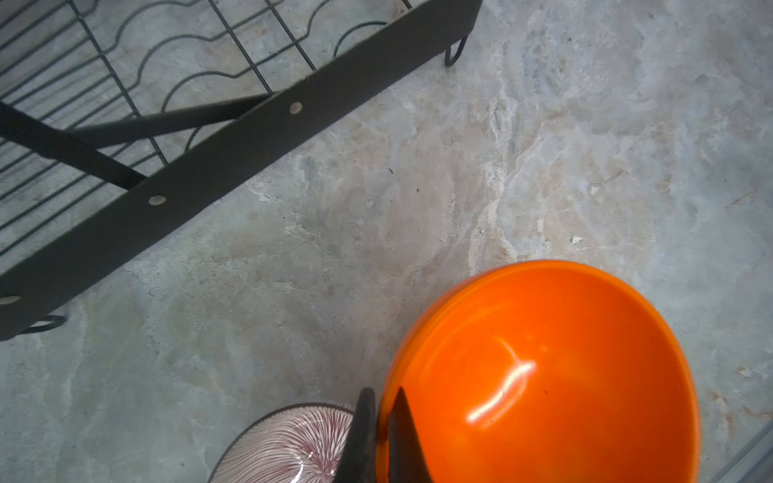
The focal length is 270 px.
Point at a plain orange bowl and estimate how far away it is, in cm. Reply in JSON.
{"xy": [540, 369], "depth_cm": 12.1}
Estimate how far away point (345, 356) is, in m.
0.204
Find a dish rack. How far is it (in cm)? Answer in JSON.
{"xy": [130, 135], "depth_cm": 12.5}
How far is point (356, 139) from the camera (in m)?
0.224
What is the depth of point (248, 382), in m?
0.201
